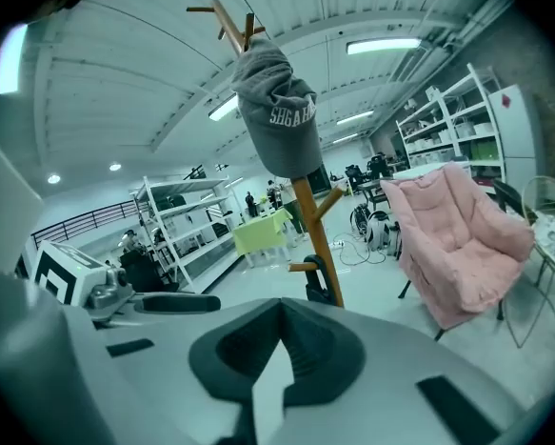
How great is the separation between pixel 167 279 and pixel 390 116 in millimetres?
6790

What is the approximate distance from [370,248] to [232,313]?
72.19 inches

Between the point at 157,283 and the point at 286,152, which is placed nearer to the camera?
the point at 286,152

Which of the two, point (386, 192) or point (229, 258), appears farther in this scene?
point (229, 258)

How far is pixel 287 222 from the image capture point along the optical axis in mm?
2359

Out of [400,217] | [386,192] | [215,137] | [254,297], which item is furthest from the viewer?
[215,137]

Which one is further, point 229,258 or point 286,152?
point 229,258

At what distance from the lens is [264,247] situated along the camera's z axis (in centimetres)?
212.9

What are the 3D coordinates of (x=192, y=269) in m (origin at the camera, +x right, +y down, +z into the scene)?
(-1.672, 0.908, 2.529)

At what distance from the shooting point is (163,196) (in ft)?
6.927

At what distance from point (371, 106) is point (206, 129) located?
444.5 centimetres

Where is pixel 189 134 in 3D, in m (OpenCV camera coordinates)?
(-1.642, -1.649, 2.243)

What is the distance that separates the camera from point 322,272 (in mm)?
279

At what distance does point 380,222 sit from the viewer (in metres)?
1.383

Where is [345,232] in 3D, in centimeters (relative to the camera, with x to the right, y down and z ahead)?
(112.7, 15.5, 226.0)

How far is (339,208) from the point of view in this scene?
383.1 centimetres

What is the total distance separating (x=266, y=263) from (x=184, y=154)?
2976 mm

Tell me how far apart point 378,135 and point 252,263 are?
5.678 m

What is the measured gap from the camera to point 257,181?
4.607 metres

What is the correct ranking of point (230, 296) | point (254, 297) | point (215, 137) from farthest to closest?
1. point (215, 137)
2. point (230, 296)
3. point (254, 297)

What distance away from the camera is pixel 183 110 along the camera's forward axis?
159.2 cm

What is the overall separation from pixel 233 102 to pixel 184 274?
2.464 meters

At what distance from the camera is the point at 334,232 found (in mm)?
2414
